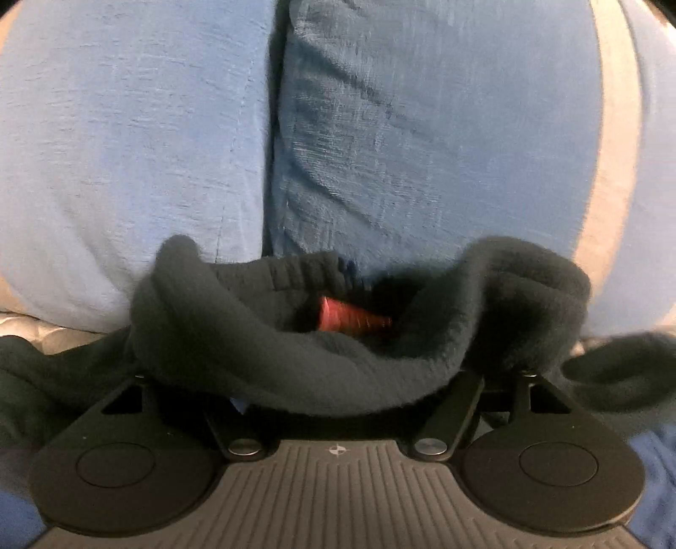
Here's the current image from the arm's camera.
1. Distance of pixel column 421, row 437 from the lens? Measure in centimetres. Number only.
6.5
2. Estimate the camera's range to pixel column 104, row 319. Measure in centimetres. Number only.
12.5
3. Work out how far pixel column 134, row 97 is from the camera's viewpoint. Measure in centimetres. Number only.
8.5
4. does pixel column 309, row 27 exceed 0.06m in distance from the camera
yes
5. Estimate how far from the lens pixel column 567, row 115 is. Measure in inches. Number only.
3.8
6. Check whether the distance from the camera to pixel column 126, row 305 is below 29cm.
yes
